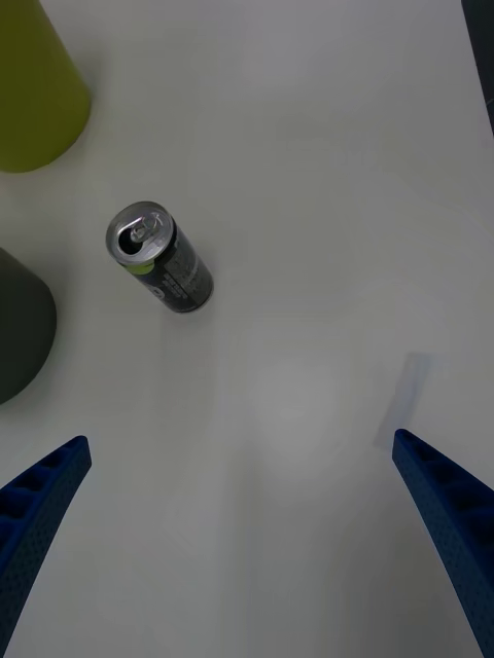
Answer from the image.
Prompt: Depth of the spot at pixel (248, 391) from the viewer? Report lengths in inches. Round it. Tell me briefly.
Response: Roughly 14 inches from the viewpoint.

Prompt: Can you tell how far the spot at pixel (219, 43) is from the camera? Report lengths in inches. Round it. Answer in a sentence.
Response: It's roughly 19 inches from the lens.

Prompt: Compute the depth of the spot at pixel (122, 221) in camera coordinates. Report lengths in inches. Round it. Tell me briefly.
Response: Maybe 12 inches.

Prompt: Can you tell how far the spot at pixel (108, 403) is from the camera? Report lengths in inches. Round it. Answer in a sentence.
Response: The camera is 15 inches from the spot at pixel (108, 403).

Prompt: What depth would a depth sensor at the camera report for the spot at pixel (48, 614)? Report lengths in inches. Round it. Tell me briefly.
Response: Somewhere near 13 inches.

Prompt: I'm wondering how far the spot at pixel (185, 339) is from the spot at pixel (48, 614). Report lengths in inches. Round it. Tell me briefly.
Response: About 10 inches apart.

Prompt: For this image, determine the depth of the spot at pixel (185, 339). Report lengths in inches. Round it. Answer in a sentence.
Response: That's 15 inches.

